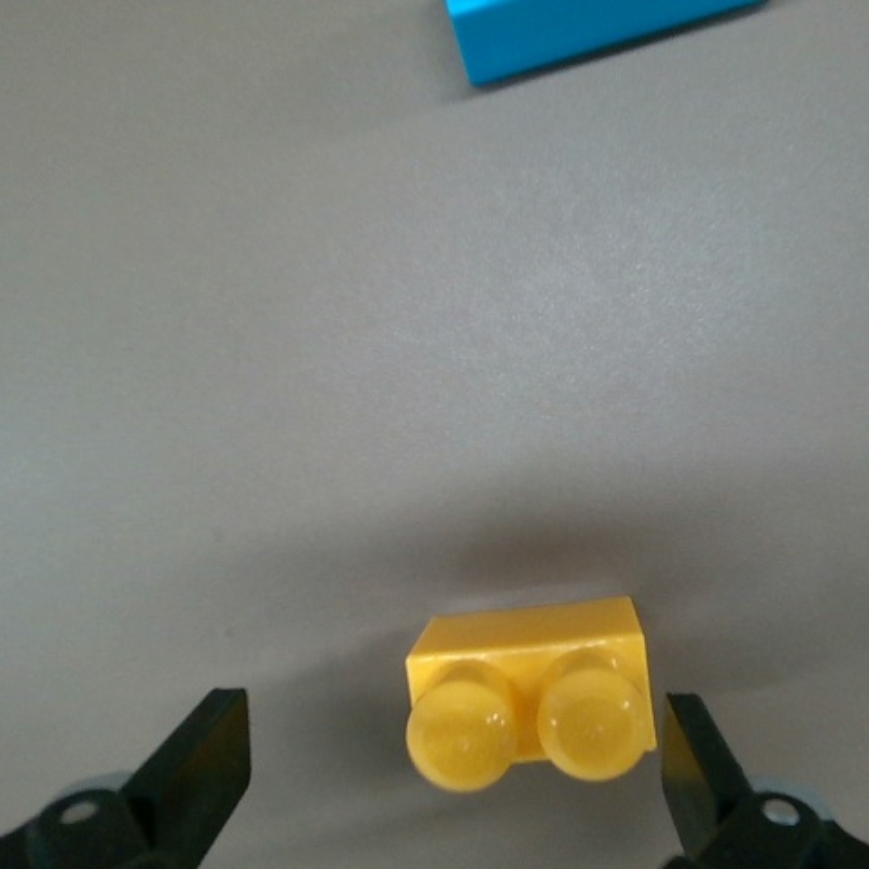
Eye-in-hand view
how far do I still have to push forward to be even with the block near <529, 701>
Use cm. -> 1.2 cm.
Check whether the block near <529, 701> lies right of the TCP. -> Yes.
